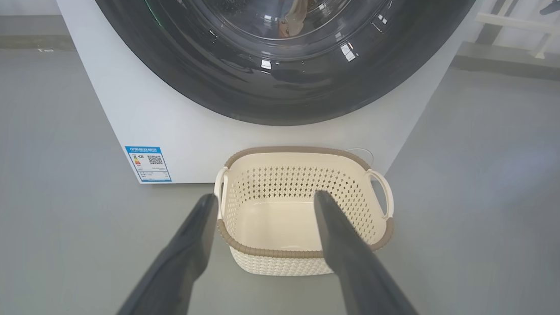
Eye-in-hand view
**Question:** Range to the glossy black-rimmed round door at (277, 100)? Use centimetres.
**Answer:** About 36.9 cm

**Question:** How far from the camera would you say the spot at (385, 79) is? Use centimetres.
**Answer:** About 34.8 cm

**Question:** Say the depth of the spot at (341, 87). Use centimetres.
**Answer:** About 35.7 cm

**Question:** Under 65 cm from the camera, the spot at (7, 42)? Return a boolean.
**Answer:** False

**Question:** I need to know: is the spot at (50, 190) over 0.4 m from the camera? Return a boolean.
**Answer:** True

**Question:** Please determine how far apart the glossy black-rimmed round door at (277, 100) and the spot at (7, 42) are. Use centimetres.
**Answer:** About 116.1 cm

